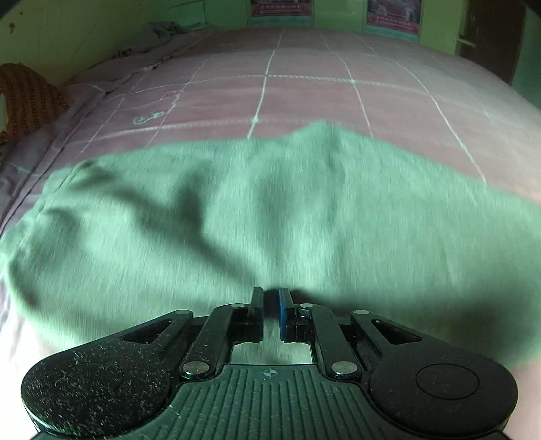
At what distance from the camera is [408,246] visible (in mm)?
165

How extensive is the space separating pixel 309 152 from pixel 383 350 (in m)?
0.197

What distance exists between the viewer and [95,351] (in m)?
0.056

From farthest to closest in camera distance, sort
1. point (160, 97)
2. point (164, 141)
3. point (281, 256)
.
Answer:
point (160, 97)
point (164, 141)
point (281, 256)

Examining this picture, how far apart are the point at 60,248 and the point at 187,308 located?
0.427 feet

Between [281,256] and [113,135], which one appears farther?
[113,135]

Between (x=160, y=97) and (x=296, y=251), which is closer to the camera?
(x=296, y=251)

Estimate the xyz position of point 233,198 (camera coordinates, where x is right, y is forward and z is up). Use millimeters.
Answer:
(-29, 200, 29)

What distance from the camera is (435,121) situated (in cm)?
29.9

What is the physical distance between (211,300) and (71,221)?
14.7 centimetres

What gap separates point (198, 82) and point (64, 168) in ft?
0.926

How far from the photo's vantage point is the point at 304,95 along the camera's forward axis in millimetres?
337

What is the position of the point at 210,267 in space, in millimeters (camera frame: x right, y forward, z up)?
(-39, 163, -22)

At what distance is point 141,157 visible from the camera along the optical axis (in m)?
0.237

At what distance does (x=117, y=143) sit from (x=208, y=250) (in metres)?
0.280

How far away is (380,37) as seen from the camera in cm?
78.8

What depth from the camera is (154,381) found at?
0.166 ft

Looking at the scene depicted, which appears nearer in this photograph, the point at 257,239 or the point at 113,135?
the point at 257,239

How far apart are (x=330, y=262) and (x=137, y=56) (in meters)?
0.879

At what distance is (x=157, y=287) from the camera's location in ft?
0.508

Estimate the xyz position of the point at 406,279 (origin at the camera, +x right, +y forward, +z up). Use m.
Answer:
(0.091, 0.150, -0.030)

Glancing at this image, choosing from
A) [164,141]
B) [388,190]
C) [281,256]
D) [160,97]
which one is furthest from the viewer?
[160,97]

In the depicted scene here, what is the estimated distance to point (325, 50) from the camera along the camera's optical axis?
518mm
